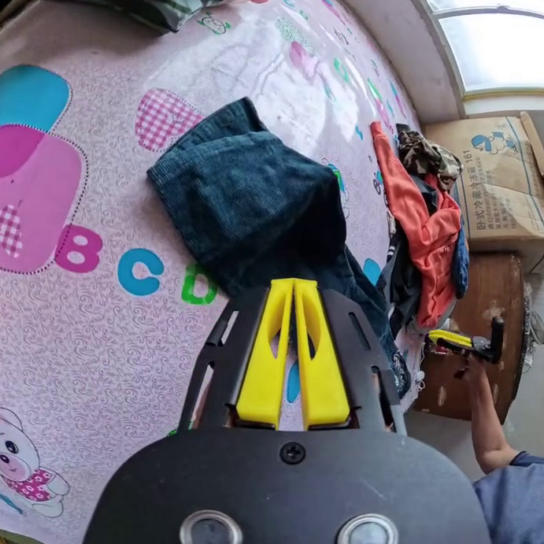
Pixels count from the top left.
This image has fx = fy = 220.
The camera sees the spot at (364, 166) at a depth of 634mm.
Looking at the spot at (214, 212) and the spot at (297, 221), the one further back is the spot at (297, 221).
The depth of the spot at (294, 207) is 278mm.
